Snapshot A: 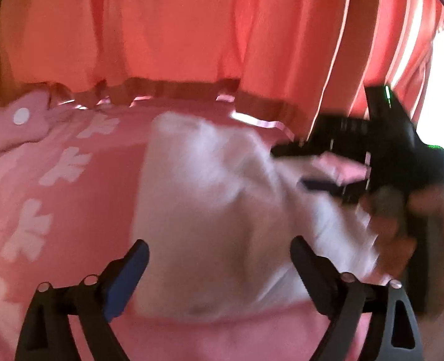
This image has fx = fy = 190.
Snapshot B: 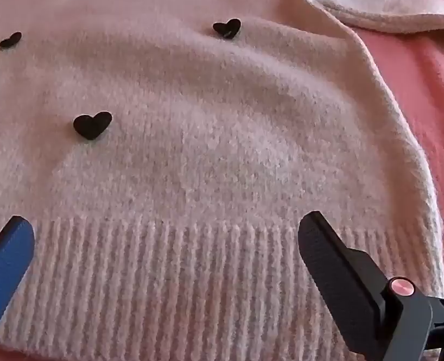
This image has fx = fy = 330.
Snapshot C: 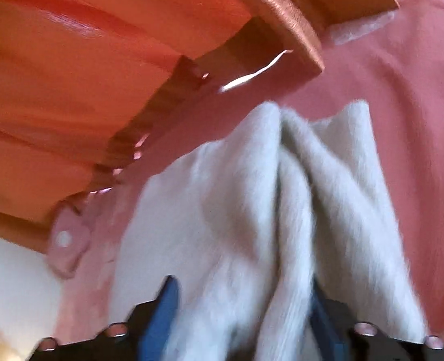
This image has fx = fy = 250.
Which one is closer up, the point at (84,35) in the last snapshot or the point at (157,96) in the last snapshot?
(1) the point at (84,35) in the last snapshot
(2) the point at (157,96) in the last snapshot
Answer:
(1)
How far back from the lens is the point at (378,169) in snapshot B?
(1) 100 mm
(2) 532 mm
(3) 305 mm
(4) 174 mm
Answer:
(4)
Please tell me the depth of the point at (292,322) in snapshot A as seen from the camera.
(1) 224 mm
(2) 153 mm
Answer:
(2)
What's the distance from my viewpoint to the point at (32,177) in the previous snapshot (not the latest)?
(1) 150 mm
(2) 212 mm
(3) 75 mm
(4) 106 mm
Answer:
(1)
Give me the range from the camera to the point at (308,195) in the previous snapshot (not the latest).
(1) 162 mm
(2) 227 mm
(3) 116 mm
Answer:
(1)
